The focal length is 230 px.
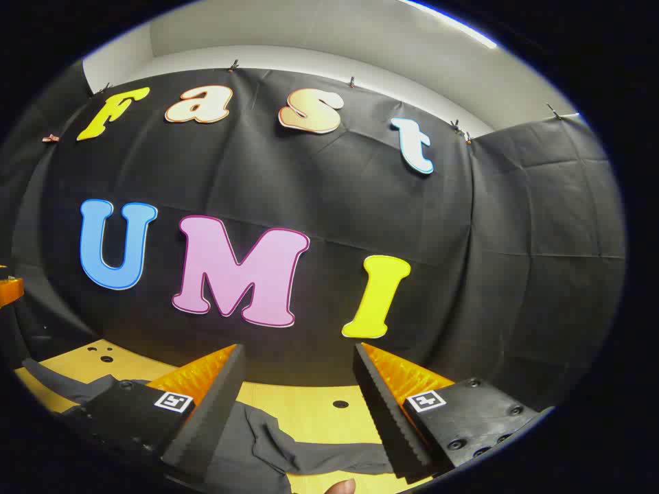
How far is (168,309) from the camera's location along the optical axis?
48.6cm

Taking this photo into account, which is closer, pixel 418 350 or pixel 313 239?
pixel 313 239

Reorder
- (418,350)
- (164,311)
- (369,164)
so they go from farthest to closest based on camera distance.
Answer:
1. (418,350)
2. (369,164)
3. (164,311)

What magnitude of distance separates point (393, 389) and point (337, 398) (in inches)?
28.45

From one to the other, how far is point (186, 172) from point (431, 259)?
2.776 feet

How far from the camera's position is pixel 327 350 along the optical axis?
63.5cm

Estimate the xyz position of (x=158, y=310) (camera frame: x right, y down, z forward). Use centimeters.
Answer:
(-49.5, 21.4, 47.8)

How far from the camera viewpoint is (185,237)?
1.626 feet

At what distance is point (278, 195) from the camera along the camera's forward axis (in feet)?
1.883

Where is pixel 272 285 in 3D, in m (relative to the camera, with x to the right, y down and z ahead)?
(-0.150, 0.115, 0.559)

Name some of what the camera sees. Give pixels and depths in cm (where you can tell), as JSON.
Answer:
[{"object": "sleeve", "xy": [62, 384]}, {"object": "table", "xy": [308, 412], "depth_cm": 48.8}]

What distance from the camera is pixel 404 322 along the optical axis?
2.287 ft

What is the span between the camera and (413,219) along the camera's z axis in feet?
2.288

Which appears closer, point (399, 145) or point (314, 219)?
point (314, 219)

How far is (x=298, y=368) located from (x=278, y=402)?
0.156 m

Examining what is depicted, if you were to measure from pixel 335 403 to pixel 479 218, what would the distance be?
0.975m

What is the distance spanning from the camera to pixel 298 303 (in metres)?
0.588

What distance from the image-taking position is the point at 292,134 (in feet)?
1.955
